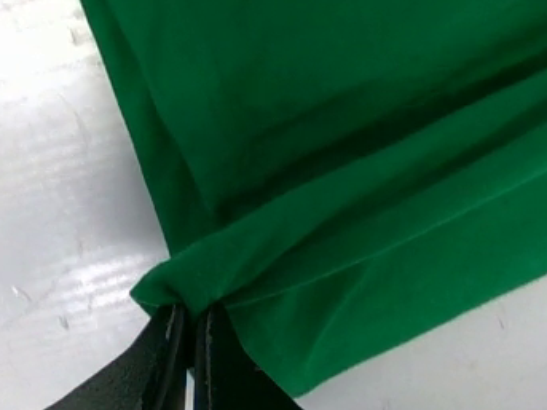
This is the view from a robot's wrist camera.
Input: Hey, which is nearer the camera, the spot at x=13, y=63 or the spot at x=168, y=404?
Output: spot at x=168, y=404
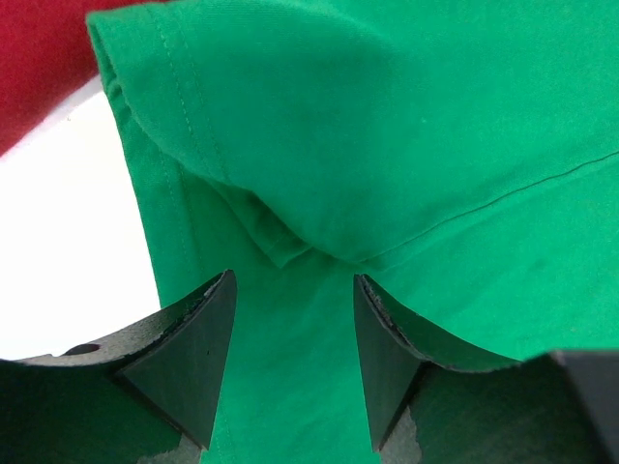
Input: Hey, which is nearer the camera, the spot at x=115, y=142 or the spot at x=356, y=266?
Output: spot at x=115, y=142
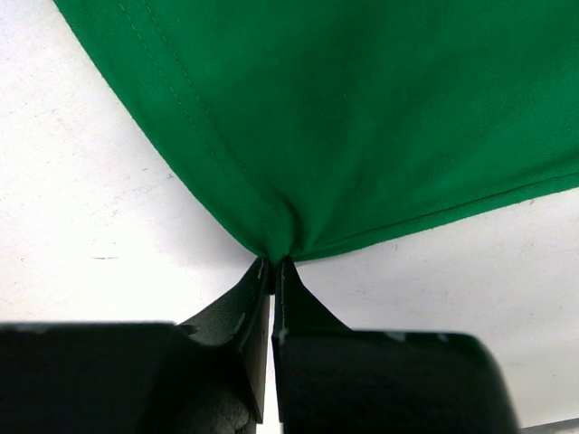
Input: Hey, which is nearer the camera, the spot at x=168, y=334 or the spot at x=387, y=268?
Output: spot at x=168, y=334
